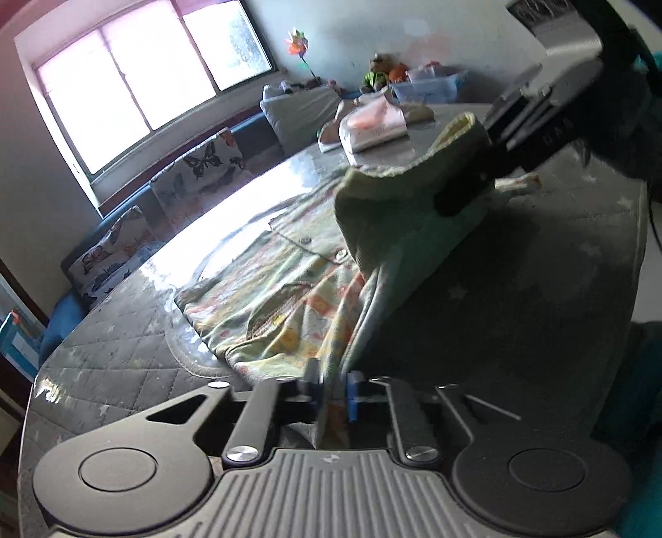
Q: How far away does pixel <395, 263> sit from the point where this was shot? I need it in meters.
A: About 0.18 m from the camera.
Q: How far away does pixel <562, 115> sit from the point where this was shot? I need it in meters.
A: About 0.10 m from the camera.
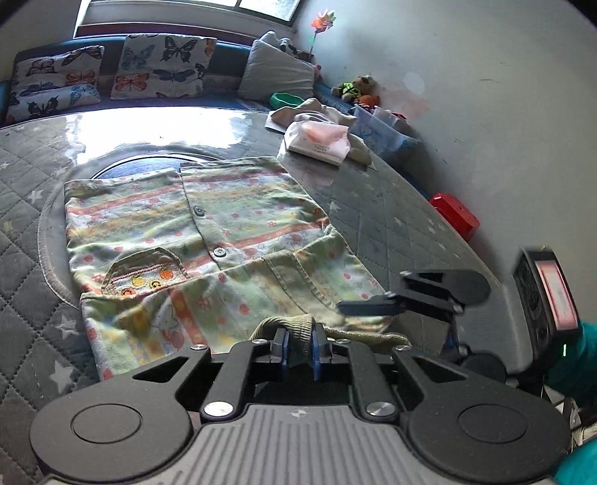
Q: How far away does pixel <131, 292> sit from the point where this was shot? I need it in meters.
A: About 0.21 m from the camera.
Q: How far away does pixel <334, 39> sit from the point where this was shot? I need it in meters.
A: About 1.90 m from the camera.
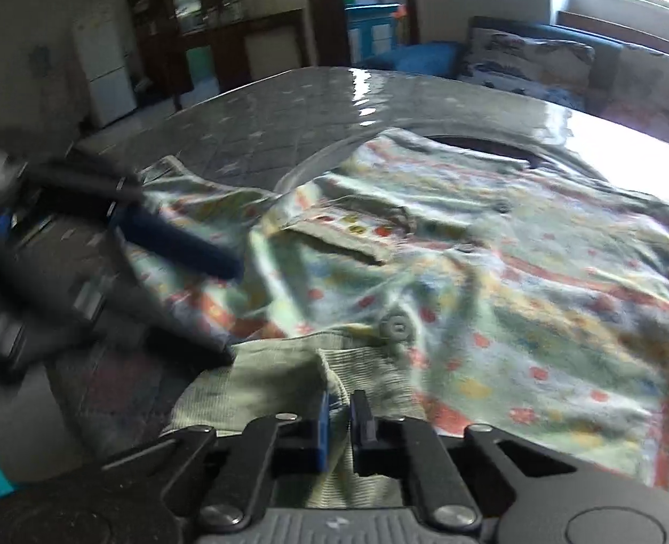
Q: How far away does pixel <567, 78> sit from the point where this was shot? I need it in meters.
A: About 1.39 m from the camera.
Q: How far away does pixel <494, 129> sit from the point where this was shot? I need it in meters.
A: About 0.43 m from the camera.
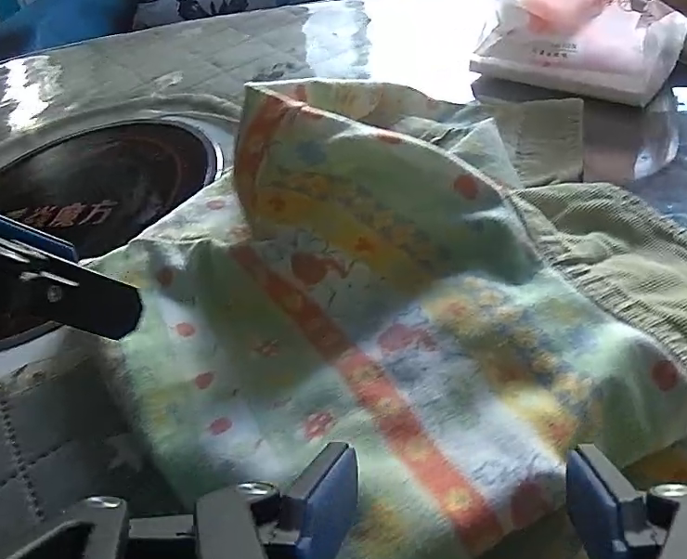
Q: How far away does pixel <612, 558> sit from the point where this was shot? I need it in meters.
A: About 0.09 m from the camera.
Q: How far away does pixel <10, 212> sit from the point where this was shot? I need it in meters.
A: About 0.43 m from the camera.
